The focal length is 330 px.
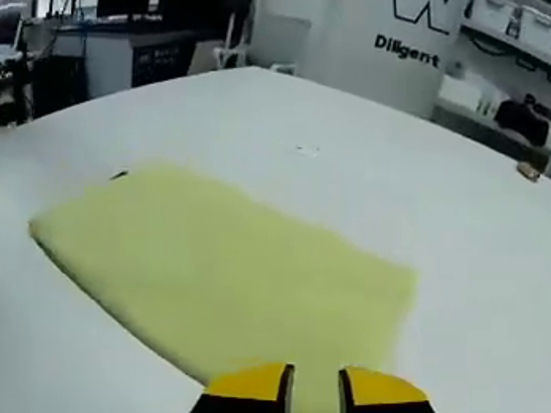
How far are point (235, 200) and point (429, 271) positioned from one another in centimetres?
21.3

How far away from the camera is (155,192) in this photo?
336 mm

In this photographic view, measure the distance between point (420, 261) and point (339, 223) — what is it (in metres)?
0.09

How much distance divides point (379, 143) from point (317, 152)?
151mm

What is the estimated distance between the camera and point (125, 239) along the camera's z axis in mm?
275

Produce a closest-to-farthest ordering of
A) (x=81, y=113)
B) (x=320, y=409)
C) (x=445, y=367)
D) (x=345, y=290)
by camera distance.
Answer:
(x=320, y=409), (x=445, y=367), (x=345, y=290), (x=81, y=113)

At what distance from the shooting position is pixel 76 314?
0.21m

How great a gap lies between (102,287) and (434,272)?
304 mm

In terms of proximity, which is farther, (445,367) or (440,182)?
(440,182)

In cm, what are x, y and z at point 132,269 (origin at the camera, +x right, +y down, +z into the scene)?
(-11.6, 5.0, 25.0)

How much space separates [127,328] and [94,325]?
2.7 centimetres

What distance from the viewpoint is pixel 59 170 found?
34.5 cm

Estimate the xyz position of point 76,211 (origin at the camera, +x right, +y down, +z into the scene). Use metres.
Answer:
(-0.199, 0.003, 0.292)

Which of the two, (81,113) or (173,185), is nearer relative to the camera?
(173,185)

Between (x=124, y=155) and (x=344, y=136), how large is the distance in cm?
35.4

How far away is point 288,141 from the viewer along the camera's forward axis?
0.50 metres

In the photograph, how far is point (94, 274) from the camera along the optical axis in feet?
0.77

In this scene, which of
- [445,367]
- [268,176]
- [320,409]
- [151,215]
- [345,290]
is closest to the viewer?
[320,409]

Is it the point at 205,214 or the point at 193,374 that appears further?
the point at 205,214

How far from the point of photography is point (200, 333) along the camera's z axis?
21.6cm

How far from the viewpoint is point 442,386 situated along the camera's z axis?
7.88 inches

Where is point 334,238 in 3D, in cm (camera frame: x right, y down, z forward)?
(5.8, 3.1, 32.4)

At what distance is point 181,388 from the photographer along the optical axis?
0.18 metres
